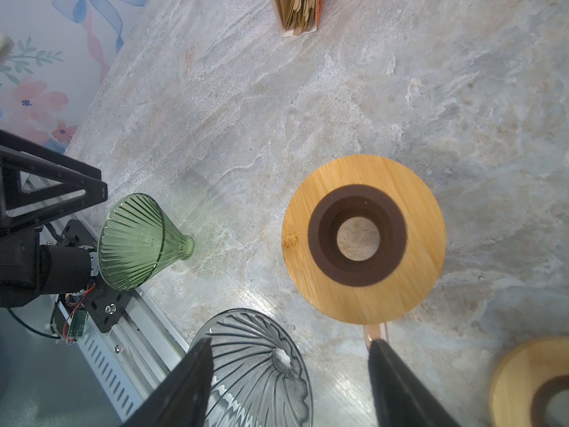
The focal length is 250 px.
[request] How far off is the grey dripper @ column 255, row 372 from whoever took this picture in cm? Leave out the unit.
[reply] 26.3
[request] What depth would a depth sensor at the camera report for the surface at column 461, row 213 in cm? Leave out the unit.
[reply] 21.8
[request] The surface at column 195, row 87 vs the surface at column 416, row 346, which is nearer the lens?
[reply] surface at column 416, row 346
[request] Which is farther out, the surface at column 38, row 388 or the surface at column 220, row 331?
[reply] surface at column 38, row 388
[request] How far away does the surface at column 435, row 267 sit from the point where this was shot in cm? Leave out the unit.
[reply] 13.3
